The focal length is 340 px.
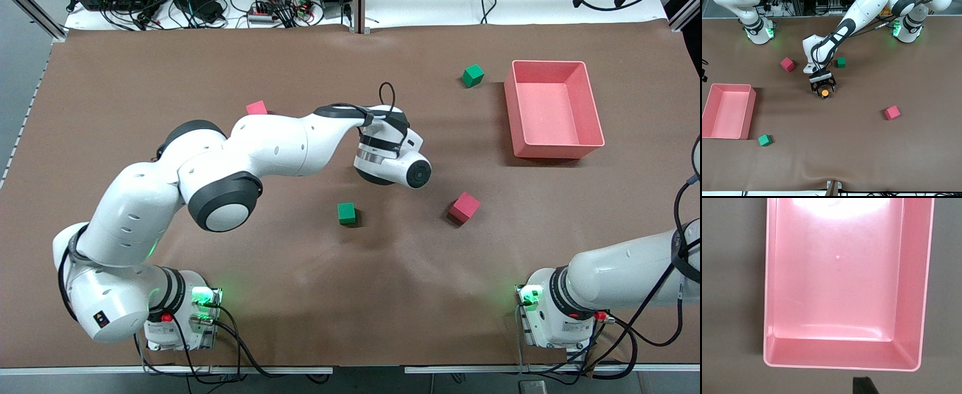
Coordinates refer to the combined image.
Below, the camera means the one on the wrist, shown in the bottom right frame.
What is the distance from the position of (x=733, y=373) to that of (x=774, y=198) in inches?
13.02

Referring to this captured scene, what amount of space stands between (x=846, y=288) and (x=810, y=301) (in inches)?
2.71

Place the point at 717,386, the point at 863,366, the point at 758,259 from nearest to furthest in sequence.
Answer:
the point at 863,366 → the point at 758,259 → the point at 717,386

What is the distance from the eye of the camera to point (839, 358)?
562 millimetres

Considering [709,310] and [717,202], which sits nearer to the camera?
[717,202]

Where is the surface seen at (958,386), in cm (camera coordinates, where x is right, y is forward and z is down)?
(22.7, 68.1, 16.3)

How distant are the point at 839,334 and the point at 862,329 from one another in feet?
0.14

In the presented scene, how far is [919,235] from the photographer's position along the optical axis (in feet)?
1.78

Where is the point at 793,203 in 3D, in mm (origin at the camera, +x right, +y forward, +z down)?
(-67, 568, -159)

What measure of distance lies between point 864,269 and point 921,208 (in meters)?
0.14

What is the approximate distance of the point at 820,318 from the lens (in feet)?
2.04

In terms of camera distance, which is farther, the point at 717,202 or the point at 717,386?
the point at 717,386

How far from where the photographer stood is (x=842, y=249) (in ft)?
1.96

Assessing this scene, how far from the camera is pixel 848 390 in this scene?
2.160 feet

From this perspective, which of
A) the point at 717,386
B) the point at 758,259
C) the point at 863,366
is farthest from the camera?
the point at 717,386

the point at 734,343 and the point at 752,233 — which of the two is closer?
the point at 752,233

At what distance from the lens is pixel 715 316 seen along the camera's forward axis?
598mm

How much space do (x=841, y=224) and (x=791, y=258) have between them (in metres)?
0.11

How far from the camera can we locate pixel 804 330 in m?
0.62

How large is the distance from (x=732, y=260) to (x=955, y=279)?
0.40 metres

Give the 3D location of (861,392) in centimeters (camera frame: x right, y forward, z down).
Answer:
(1.1, 14.1, 3.8)

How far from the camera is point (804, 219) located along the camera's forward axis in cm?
57.7

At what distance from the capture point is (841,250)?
59.7cm
